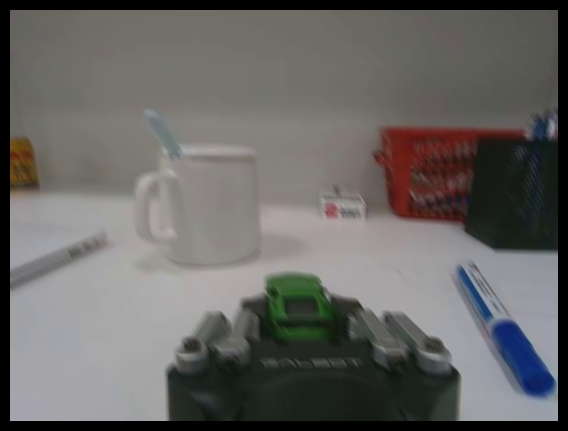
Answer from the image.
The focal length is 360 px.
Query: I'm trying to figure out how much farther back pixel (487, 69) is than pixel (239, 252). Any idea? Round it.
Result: Subtracting the depth of pixel (239, 252) from that of pixel (487, 69) gives 10 inches.
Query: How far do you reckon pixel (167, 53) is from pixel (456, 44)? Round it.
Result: Measured point to point, pixel (167, 53) and pixel (456, 44) are 19 inches apart.
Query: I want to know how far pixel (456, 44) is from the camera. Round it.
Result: Relative to the camera, pixel (456, 44) sits at a depth of 22 inches.
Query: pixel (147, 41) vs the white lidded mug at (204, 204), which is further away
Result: Out of pixel (147, 41) and the white lidded mug at (204, 204), the one further from the camera is pixel (147, 41).
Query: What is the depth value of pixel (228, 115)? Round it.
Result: From where the picture was taken, pixel (228, 115) is about 25 inches away.
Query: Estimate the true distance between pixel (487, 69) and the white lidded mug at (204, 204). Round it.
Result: The segment joining pixel (487, 69) and the white lidded mug at (204, 204) has a length of 20 inches.
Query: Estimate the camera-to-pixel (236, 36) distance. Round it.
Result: The camera sees pixel (236, 36) at a depth of 24 inches.
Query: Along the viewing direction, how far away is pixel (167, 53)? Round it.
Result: The camera is separated from pixel (167, 53) by 25 inches.
